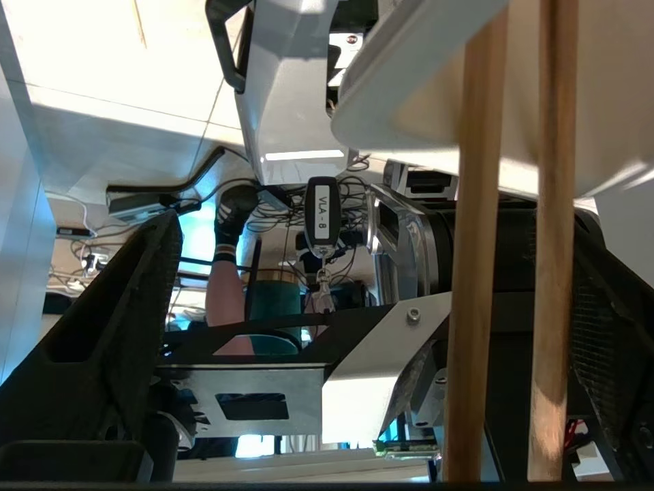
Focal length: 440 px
1. distance from camera to the surface at 299,24?
As far as I can tell, the surface at 299,24 is 507 mm from the camera.
2. Under 200 mm from the camera, the surface at 516,275?
no
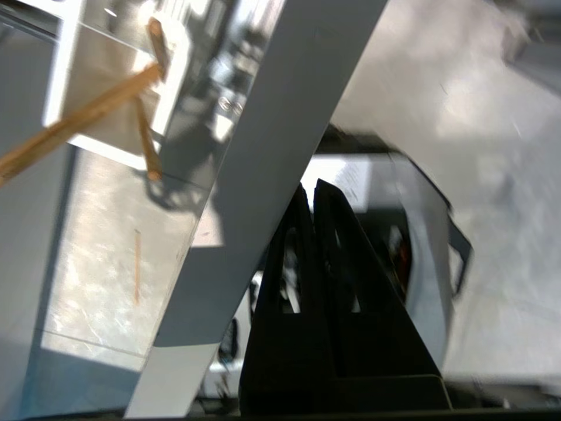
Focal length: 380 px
3. distance from camera to the surface at 460,21?
As far as I can tell, the surface at 460,21 is 794 mm from the camera.
4. Under 600 mm from the camera, the surface at 506,114?
no
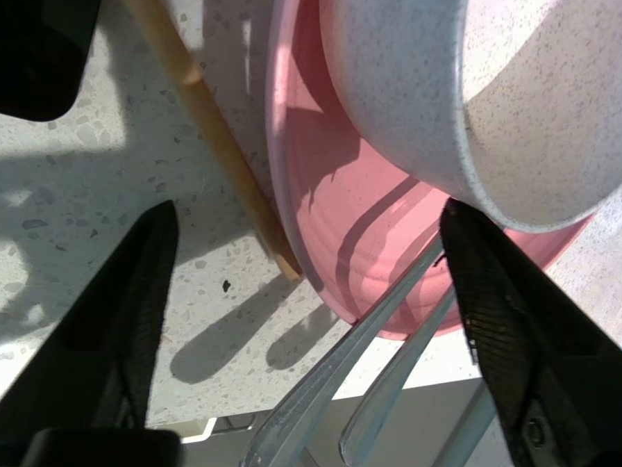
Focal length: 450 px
5. distance from camera to the cream bowl @ 513,89?
As far as I can tell, the cream bowl @ 513,89 is 157 mm from the camera.
6. Under 57 mm from the camera, the surface at 212,255?
no
